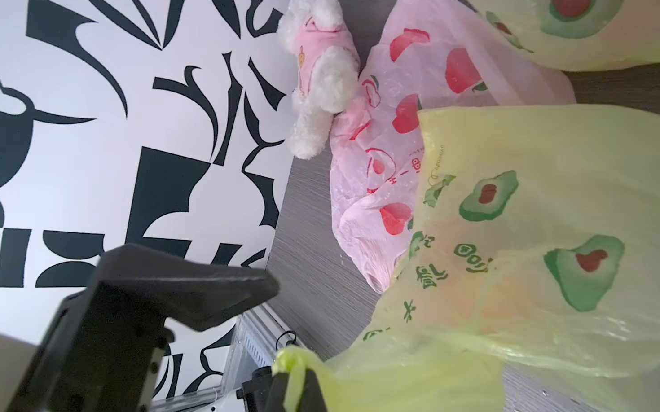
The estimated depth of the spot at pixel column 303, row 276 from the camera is 23.8 inches.
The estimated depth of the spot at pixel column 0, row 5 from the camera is 15.0 inches.
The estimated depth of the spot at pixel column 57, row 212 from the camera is 18.5 inches.
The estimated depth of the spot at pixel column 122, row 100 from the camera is 19.6 inches.
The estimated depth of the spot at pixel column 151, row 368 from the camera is 6.0 inches.
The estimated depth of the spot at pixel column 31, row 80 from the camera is 16.4 inches.
